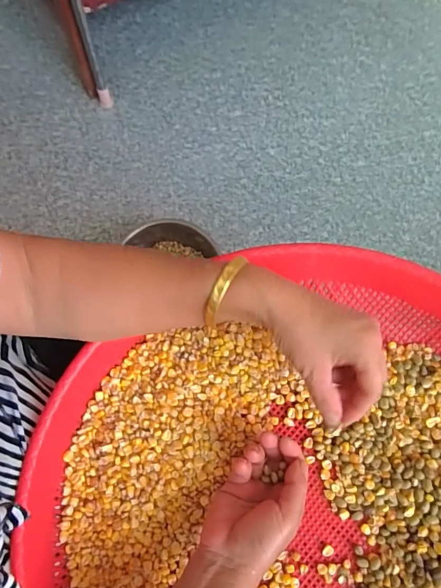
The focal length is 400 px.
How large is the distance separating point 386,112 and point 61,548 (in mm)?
1121

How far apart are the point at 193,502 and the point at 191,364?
12.8cm

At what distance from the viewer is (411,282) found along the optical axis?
14.54 inches

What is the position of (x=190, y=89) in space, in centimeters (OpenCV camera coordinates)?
(-6.6, -43.4, 110.3)

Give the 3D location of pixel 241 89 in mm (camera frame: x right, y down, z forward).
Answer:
(53, -436, 1105)

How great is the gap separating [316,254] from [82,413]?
0.854 ft

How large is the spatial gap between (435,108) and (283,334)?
1012 mm

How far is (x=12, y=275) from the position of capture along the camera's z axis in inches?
12.15

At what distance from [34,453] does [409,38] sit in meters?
1.28

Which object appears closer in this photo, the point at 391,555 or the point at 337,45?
the point at 391,555

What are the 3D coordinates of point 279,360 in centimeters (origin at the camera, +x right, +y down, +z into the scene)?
(5.9, 7.4, 38.6)

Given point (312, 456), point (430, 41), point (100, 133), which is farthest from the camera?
point (430, 41)

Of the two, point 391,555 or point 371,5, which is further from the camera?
point 371,5

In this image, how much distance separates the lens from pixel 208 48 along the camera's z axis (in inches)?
45.49

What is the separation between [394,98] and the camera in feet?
3.59

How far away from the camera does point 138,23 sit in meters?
1.19

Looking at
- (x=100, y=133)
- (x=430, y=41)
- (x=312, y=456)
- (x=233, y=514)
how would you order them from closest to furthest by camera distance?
(x=233, y=514) < (x=312, y=456) < (x=100, y=133) < (x=430, y=41)

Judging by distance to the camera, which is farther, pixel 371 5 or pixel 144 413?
pixel 371 5

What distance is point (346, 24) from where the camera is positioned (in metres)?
1.18

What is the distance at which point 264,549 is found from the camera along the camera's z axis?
0.26m

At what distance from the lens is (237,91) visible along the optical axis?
1.10 meters

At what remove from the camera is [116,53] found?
1148 mm

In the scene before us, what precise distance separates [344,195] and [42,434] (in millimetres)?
858
